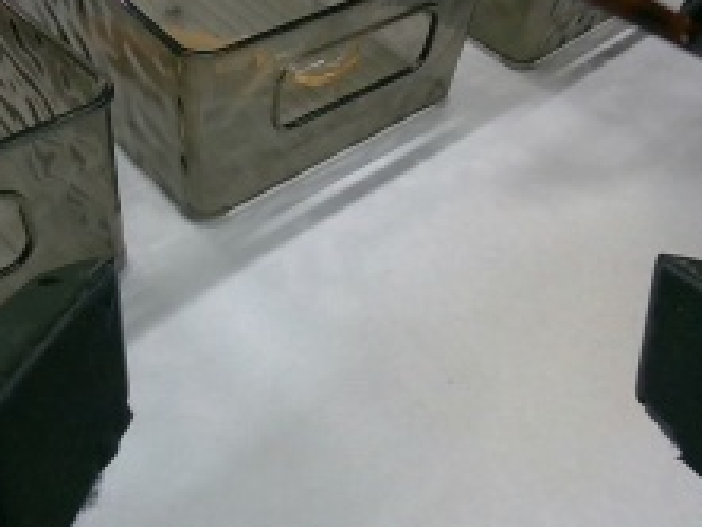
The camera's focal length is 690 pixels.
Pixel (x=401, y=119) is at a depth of 32 cm.
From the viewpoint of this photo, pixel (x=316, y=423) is 22 cm away.
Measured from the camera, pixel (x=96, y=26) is 24 cm away.
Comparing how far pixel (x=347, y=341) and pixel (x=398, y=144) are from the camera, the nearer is pixel (x=347, y=341).
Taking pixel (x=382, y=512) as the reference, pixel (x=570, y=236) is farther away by 8 cm.
